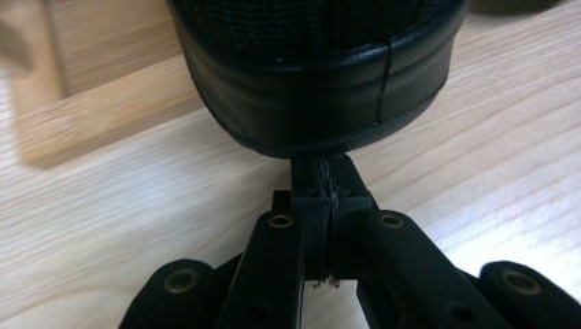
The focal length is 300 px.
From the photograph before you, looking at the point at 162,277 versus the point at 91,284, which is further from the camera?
the point at 91,284

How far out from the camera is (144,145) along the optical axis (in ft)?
0.393

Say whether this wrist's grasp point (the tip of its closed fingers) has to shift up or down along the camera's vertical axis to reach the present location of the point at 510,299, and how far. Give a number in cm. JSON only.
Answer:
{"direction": "down", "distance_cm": 1.7}

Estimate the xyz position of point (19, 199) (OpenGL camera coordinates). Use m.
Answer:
(-0.107, -0.014, -0.117)

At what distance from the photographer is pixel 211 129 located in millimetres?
120

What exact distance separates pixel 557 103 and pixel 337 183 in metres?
0.103

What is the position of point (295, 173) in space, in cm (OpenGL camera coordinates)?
(0.2, -0.3, -8.7)

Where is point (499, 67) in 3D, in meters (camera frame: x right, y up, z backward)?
(0.087, 0.040, -0.121)

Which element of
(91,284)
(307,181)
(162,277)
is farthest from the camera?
(91,284)

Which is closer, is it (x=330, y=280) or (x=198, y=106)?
(x=330, y=280)

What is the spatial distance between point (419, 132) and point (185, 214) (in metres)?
0.096

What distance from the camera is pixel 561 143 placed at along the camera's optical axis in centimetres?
11.3

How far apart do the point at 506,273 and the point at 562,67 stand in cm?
11.1

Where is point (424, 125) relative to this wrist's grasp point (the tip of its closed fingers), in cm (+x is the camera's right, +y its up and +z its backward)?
(4.3, 2.2, -0.5)

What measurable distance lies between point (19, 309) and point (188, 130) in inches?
3.45

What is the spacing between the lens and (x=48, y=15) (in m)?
0.129

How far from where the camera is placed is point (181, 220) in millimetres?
112

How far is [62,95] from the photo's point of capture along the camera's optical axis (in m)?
0.117

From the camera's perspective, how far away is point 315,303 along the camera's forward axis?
102 millimetres

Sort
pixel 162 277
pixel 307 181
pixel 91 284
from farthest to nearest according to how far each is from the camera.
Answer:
1. pixel 91 284
2. pixel 307 181
3. pixel 162 277

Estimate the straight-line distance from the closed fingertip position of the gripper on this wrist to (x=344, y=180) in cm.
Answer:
3.0

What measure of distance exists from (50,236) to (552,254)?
0.604ft

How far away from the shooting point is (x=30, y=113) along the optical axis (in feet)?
0.376

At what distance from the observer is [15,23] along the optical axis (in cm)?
12.5

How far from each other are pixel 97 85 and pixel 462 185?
0.150 m

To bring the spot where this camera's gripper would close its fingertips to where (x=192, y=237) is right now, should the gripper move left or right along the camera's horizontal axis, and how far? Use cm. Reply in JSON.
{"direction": "left", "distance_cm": 4.7}

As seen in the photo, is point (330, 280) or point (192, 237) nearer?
point (330, 280)
